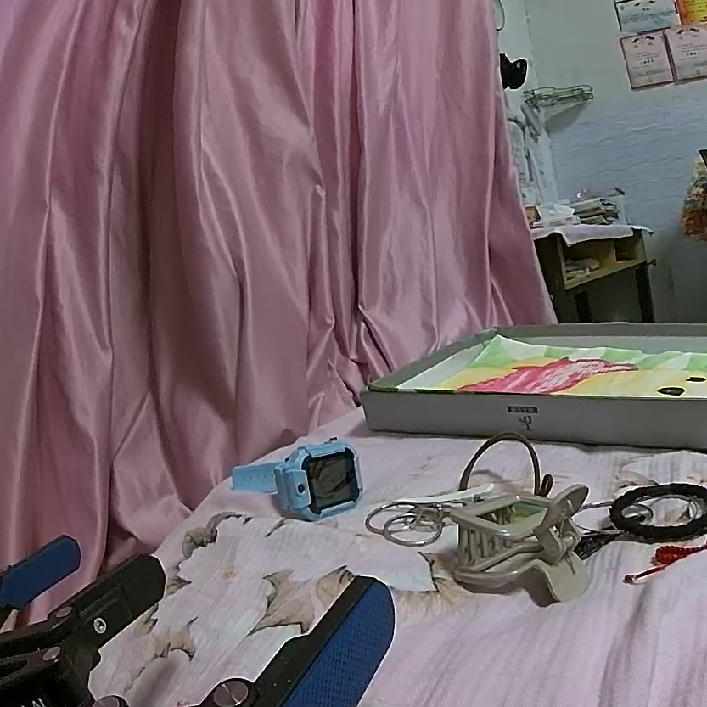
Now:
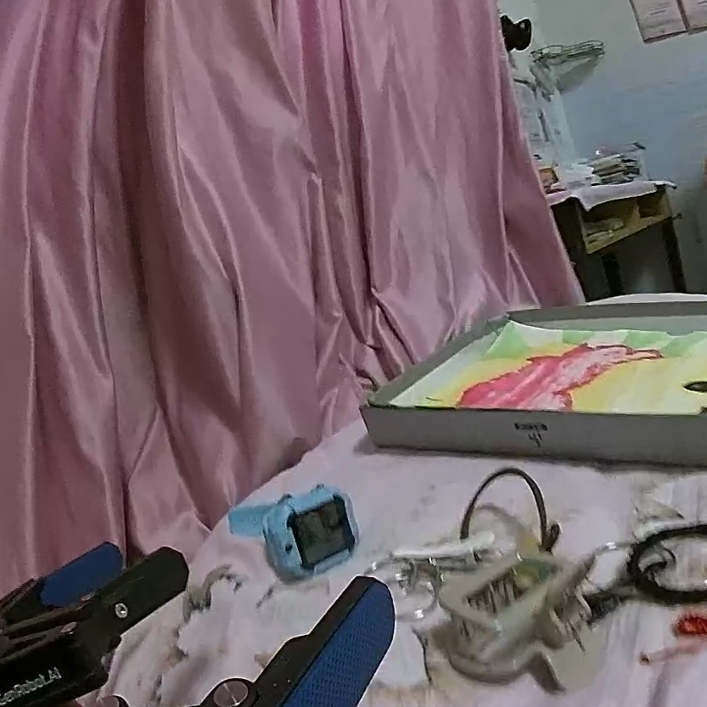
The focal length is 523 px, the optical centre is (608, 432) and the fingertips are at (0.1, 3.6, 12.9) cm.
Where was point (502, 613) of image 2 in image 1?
[506, 526]
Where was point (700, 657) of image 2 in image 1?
[677, 568]
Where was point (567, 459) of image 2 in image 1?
[554, 441]
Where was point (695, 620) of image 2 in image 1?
[672, 549]
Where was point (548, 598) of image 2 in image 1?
[546, 518]
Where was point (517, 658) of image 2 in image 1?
[514, 570]
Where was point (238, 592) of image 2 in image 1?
[247, 525]
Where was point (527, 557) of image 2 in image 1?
[524, 498]
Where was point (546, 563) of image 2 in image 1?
[540, 502]
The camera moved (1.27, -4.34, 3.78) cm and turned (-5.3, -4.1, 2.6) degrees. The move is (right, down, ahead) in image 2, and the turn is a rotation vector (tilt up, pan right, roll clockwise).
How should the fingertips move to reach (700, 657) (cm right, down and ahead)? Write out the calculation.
Same point in image 1: (677, 568)
Lens distortion: too large to triangulate
Depth by eye ≈ 16.5 cm
Right of the camera ≈ 3.1 cm
Down from the camera ≈ 7.7 cm
Offset = (right, down, depth) - fingertips = (3.1, 7.7, 16.5) - (0.1, 3.6, 12.9) = (3.0, 4.1, 3.6) cm
Between the fingers? no
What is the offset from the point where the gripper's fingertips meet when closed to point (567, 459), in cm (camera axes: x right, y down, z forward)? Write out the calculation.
Same point in image 1: (554, 441)
Lens distortion: small
With the camera's turn undone = (554, 441) rotated by (5.3, 4.1, -2.6) degrees = (591, 394)
Parallax in y = 394 - 459 = -65 px
Pixels from centre = 394 - 432 = -38 px
Depth = (focal length * move down - pixels from centre * move ahead) / parallax = (523 * (-4.34) - (-38) * 3.78) / (-65) = (-2269.82 - (-143.64)) / (-65) = -2126.18 / (-65) = 32.7 cm
Right of the camera = (x - centre x) * depth / focal length = (567 - 608) * 32.7 / 523 = -2.6 cm
Down from the camera = (y - centre y) * depth / focal length = (459 - 432) * 32.7 / 523 = 1.7 cm
Offset = (right, down, depth) - fingertips = (-2.6, 1.7, 32.7) - (0.1, 3.6, 12.9) = (-2.7, -1.9, 19.8) cm
Between the fingers? no
